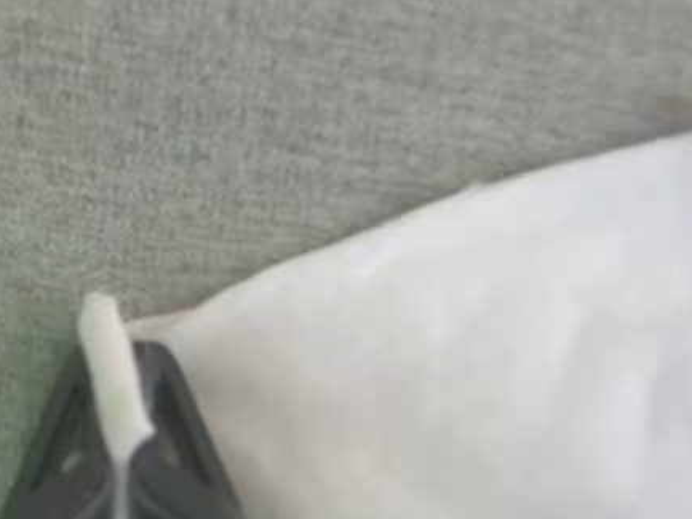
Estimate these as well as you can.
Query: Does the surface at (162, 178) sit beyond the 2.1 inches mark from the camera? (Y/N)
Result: Y
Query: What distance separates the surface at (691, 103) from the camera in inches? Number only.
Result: 5.2
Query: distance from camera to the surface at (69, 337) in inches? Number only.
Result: 3.7
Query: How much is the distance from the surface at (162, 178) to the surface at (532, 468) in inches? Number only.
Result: 2.5
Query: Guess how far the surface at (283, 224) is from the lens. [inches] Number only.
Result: 4.2
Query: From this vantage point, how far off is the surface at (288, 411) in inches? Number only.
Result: 4.1
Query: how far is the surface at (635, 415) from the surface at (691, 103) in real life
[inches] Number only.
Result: 1.8
